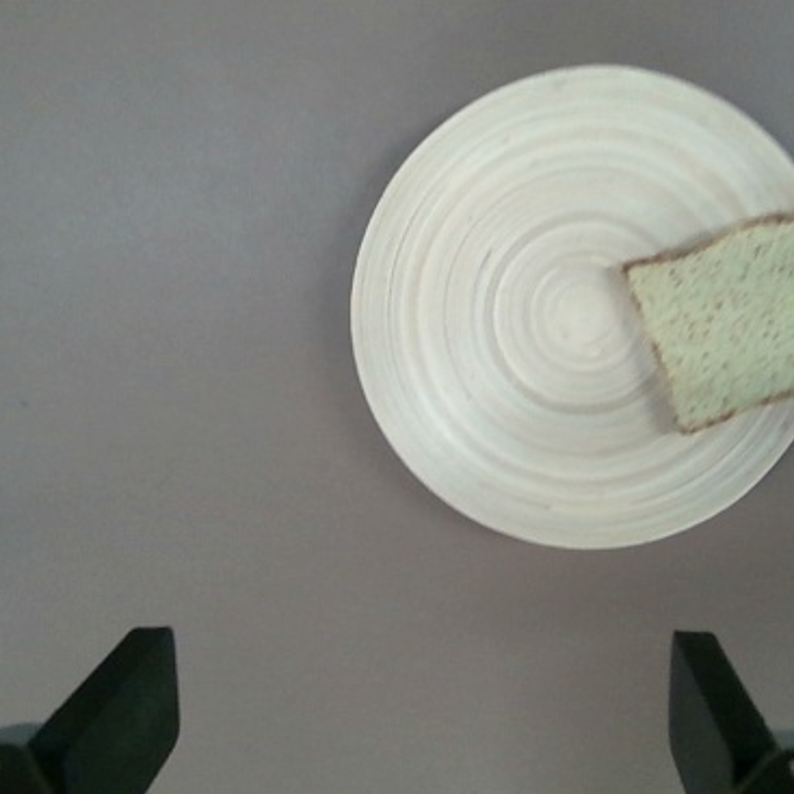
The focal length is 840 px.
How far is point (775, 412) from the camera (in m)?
0.54
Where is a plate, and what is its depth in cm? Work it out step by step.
Location: (513, 358)
Opposite edges: (578, 548), (583, 68)
Size in the image = sqrt((583 - 578)**2 + (548 - 68)**2) = 480 px
Real size ~ 30.6 cm
Distance from the camera = focal length * real size / size in the image = 840 * 30.6 / 480 = 53.5 cm
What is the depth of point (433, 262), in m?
0.54
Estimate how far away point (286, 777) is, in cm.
62.4
